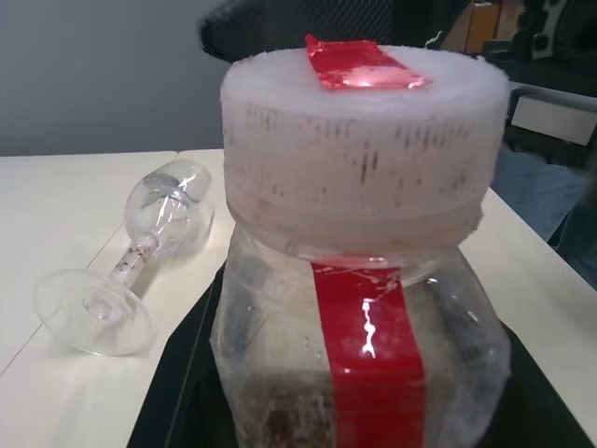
I'd like to know which is nearer the camera: point (x=117, y=285) or point (x=551, y=397).
Point (x=551, y=397)
Which is closer: point (x=364, y=63), point (x=80, y=368)?
Point (x=364, y=63)
Is point (x=90, y=398) less than 14 cm out from the lens?
No
What's farther from the viewpoint: point (x=170, y=295) or point (x=70, y=321)?
Point (x=170, y=295)
I'm wondering how far point (x=170, y=295) is from point (x=70, y=321). I need it in cm.
6.7 cm
